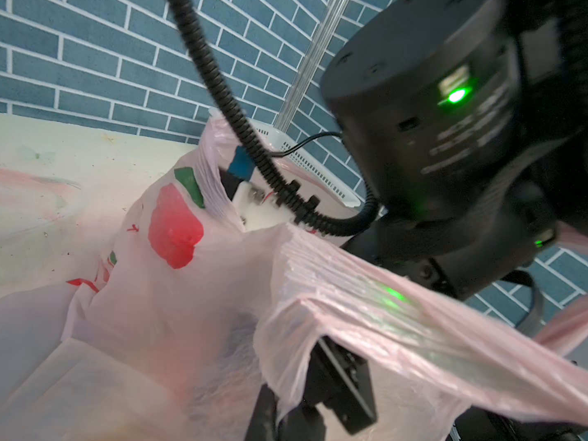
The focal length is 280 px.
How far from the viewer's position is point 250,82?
2.396 ft

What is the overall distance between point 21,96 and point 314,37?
678 mm

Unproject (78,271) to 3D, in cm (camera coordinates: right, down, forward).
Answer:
(-23.5, 5.2, 28.4)

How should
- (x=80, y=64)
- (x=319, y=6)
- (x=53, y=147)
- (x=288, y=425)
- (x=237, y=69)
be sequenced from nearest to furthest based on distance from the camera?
(x=288, y=425) < (x=53, y=147) < (x=80, y=64) < (x=237, y=69) < (x=319, y=6)

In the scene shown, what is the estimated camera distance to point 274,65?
0.754m

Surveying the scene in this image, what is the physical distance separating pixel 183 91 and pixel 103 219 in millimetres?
381

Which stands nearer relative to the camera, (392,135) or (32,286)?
(392,135)

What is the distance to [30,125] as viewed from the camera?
0.424 m

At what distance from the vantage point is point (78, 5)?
1.411ft

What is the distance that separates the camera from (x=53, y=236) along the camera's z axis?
299mm

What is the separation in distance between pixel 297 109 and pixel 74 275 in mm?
739

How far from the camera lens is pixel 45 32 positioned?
420 millimetres

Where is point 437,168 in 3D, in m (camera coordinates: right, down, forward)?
(0.043, -0.014, 0.087)

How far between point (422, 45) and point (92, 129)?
609mm

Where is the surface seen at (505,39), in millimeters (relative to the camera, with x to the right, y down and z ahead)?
(52, -42, 73)

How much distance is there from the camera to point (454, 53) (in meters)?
0.071

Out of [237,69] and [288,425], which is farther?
[237,69]

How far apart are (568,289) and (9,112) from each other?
1.038 meters

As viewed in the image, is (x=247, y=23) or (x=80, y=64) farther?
(x=247, y=23)

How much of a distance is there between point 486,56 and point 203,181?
130 mm

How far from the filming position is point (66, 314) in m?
0.250

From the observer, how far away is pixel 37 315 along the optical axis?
0.239 metres

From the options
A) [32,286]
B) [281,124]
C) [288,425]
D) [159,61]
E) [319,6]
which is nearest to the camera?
[288,425]
